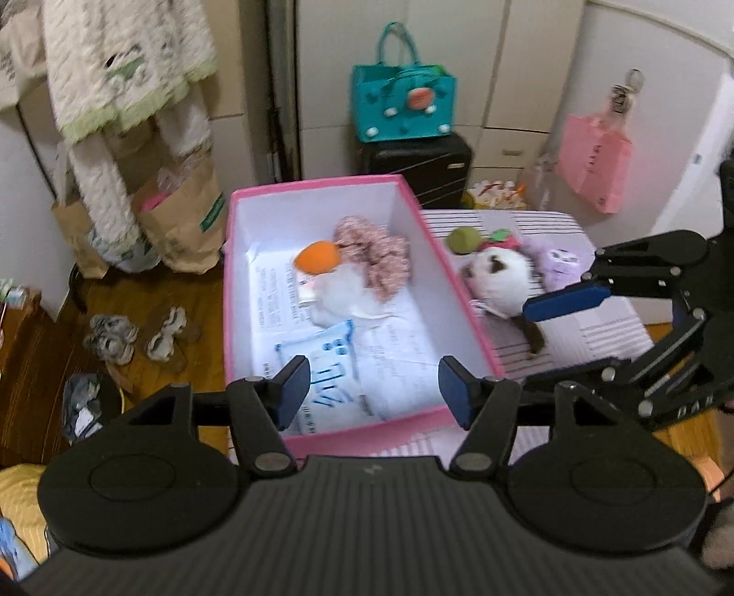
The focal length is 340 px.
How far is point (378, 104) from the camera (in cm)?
82.5
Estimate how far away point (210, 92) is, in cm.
91.6
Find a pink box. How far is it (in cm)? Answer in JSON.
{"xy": [274, 220], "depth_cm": 39.7}
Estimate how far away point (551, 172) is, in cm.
118.3
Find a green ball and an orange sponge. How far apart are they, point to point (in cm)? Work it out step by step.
Green ball: pixel (464, 239), depth ≈ 44.4 cm
Orange sponge: pixel (319, 257), depth ≈ 37.3 cm
Gap in the image plane ≈ 18.4 cm
Depth gap = 44.4 - 37.3 = 7.1 cm
Straight-line distance = sqrt(gap in the image plane^2 + depth gap^2) = sqrt(18.4^2 + 7.1^2) = 19.7 cm
